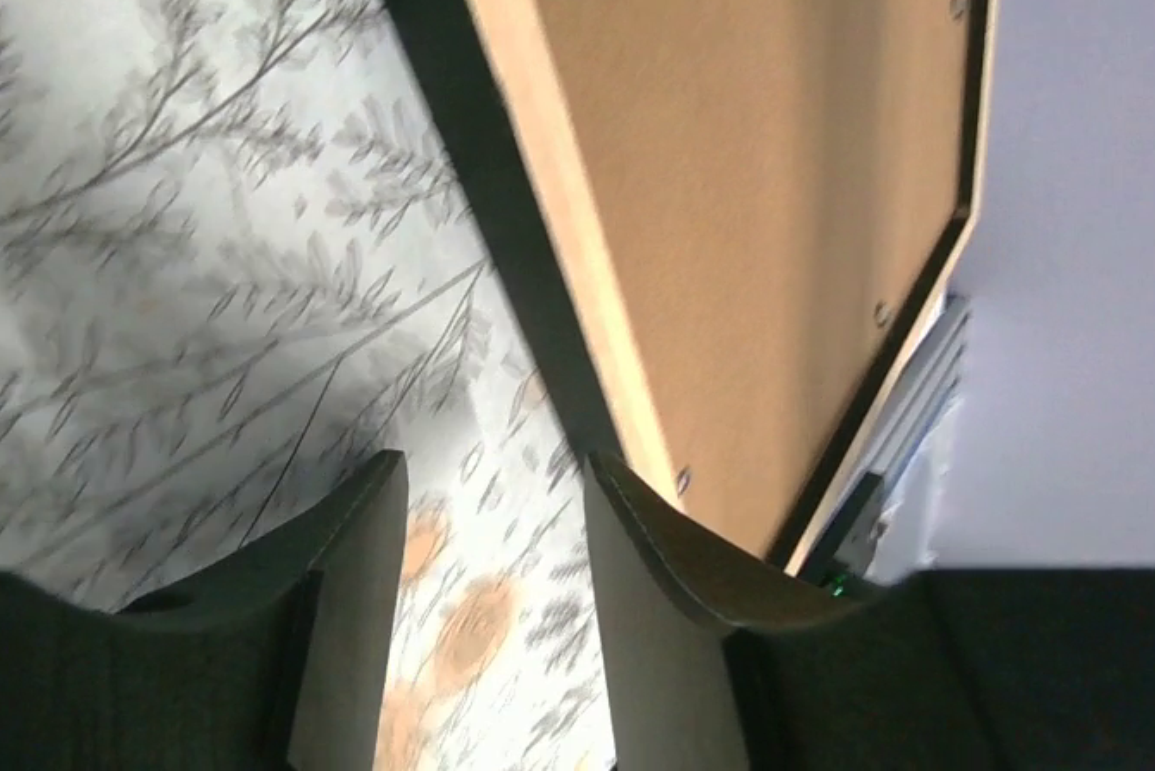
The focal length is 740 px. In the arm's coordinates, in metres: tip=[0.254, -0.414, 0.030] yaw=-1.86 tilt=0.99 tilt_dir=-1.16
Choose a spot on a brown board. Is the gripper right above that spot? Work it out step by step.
Brown board: at (731, 80)
Spot straight below the gripper: (435, 435)
Gap right in the image ~ 0.094 m
Gap up in the image ~ 0.076 m
Image right, in the arm's axes = (cos(yaw), sin(yaw)) = (cos(-1.86), sin(-1.86)) = (-0.285, -0.958)
Image up, in the arm's axes = (-sin(yaw), cos(yaw)) = (0.958, -0.285)
Move = gap right * image right + gap up * image up = 0.094 * (-0.285, -0.958) + 0.076 * (0.958, -0.285) = (0.046, -0.112) m
New position = tip + move = (0.254, -0.414) + (0.046, -0.112) = (0.300, -0.526) m
Distance to move = sqrt(0.046**2 + (-0.112)**2) = 0.121 m
Lined up (within 0.02 m)? 0.121 >= 0.02, so no
